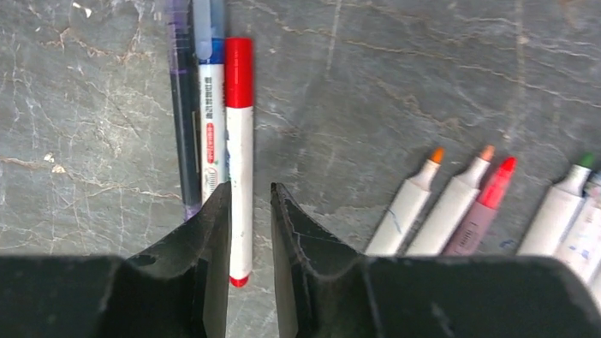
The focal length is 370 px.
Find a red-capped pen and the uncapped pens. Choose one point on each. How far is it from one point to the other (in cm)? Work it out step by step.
Red-capped pen: pixel (239, 164), depth ≈ 17.3 cm
Uncapped pens: pixel (451, 206), depth ≈ 17.8 cm
Offset across the image ≈ 10.4 cm
Depth offset = 17.8 - 17.3 = 0.5 cm
Straight-line distance = √(offset across the image² + depth offset²) = √(10.4² + 0.5²) = 10.4 cm
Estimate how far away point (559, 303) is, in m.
0.032
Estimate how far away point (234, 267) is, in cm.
18.5
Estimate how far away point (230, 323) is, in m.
0.206
